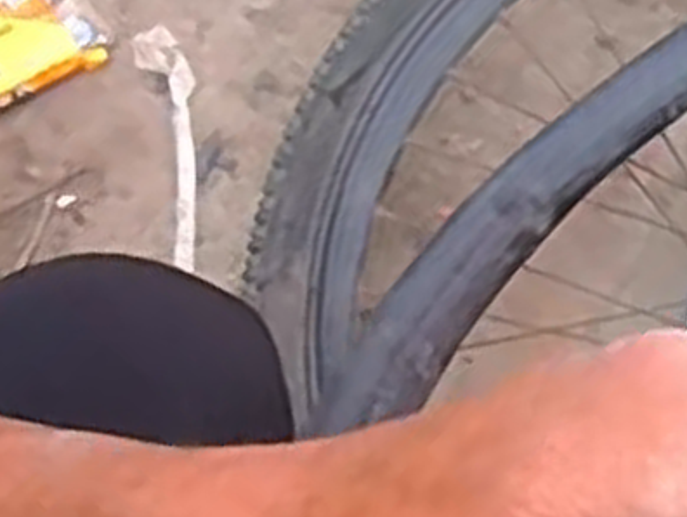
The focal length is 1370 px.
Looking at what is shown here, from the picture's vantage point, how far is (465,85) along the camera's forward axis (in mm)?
893

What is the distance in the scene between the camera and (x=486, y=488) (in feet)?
0.722

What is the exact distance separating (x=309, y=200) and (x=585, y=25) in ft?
0.853

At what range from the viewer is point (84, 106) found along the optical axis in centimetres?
93.6

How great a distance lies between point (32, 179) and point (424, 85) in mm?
284

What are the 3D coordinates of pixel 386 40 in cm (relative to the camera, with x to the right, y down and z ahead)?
(2.5, -12.4, 78.6)

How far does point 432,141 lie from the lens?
0.889 m

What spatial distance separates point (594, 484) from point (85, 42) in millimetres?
791

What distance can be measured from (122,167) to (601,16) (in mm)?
335

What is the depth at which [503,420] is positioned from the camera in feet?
0.748

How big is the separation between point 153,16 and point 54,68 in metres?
0.079

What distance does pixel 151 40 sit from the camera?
37.49 inches

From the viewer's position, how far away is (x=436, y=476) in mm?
227

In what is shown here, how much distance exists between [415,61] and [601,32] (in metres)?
0.184

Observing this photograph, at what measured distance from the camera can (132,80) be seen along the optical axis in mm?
940

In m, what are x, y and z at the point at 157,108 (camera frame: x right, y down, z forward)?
(-0.125, -0.101, 0.931)

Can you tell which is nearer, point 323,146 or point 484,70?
point 323,146

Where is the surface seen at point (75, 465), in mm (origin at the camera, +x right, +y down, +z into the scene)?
(-54, 42, 277)

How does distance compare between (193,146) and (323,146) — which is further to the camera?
(193,146)

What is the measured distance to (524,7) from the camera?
0.912m
